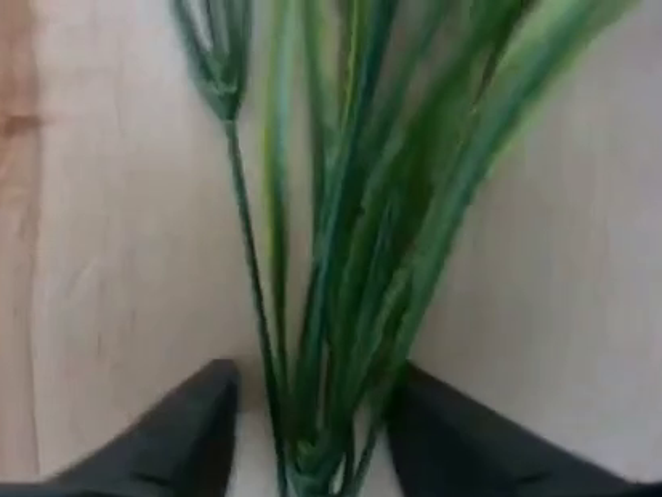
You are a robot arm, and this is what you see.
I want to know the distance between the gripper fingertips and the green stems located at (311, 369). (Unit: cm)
0.7
